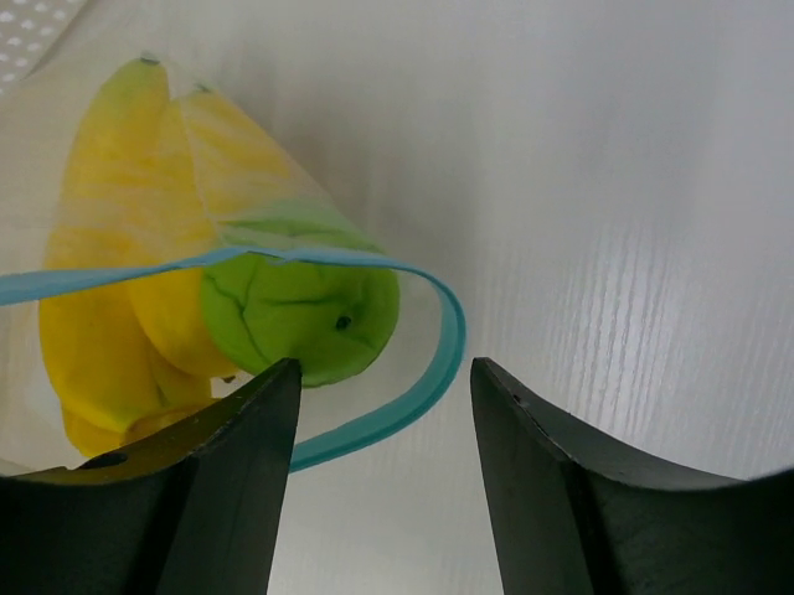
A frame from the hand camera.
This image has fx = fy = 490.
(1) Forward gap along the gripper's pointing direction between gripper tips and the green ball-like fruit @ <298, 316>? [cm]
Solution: 1.3 cm
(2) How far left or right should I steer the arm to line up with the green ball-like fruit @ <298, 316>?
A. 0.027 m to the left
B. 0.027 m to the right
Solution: A.
